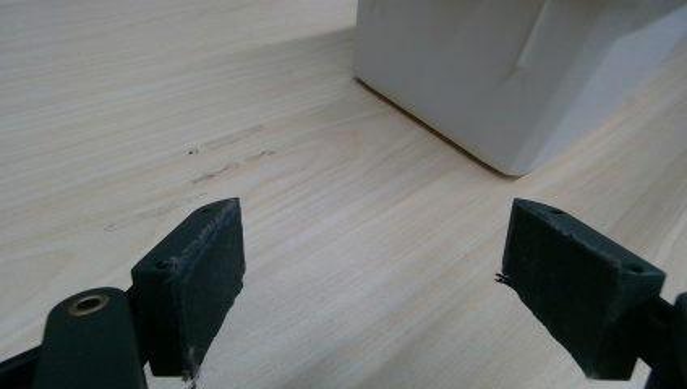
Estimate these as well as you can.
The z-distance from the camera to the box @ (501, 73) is 18.6 cm.
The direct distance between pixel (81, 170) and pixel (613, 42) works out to 27.7 cm.
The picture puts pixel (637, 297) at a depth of 6.4 cm.
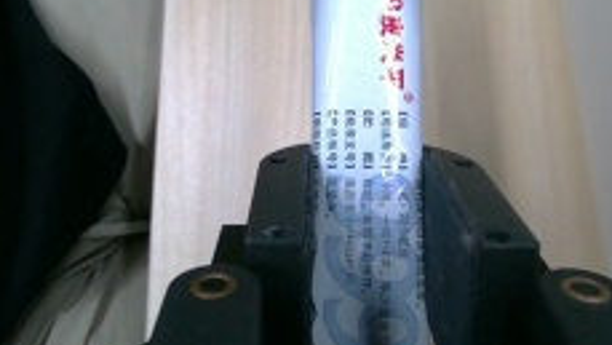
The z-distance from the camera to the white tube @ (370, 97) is 10.1 cm.
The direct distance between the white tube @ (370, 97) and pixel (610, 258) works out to 13.6 cm.
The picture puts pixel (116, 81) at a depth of 32.3 cm.
